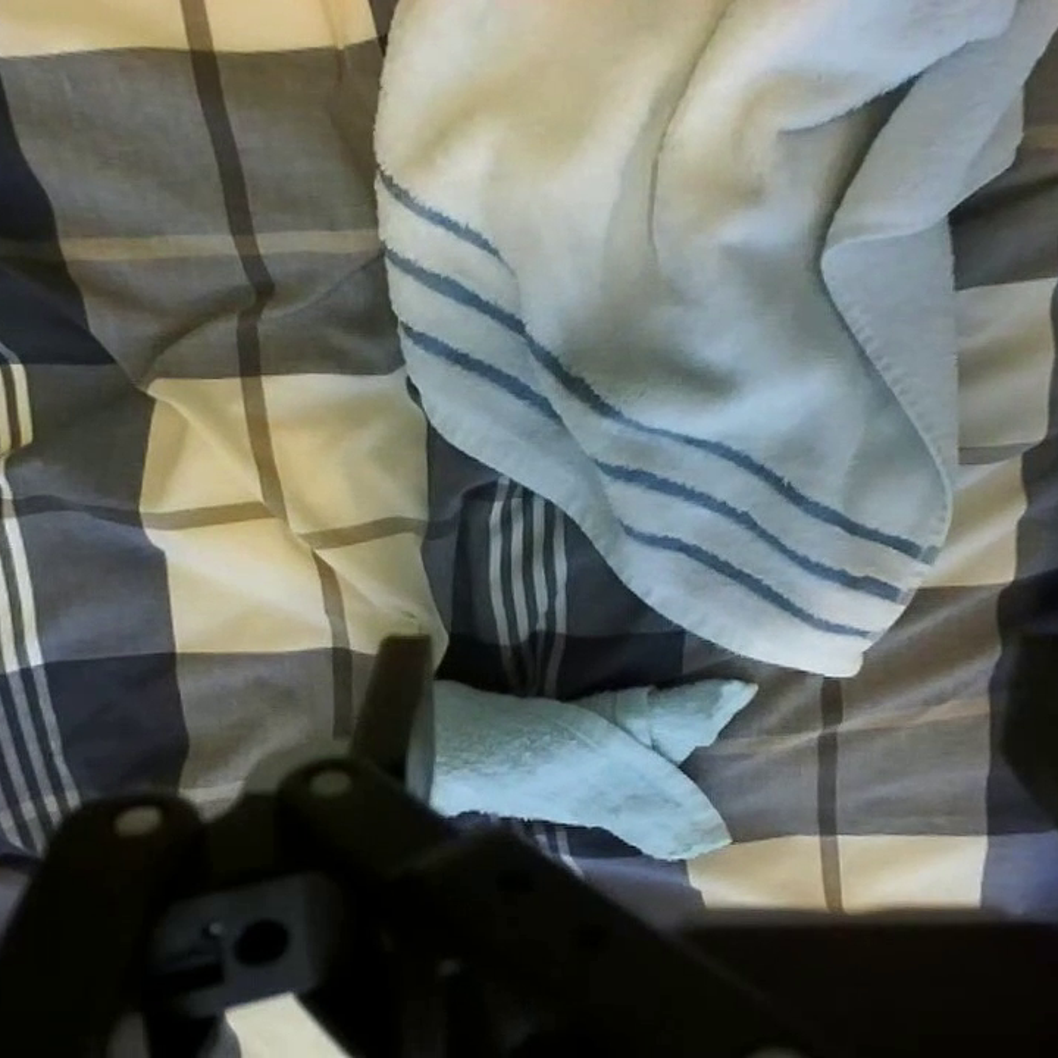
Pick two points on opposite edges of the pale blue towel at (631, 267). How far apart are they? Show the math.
True span ~ 23.6 cm
Opposite edges: (379, 210), (955, 340)
Span in the image = sqrt((955 - 379)**2 + (340 - 210)**2) = 590 px
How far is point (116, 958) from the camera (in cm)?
8.8
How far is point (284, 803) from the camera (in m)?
0.112
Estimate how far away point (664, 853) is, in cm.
54.0
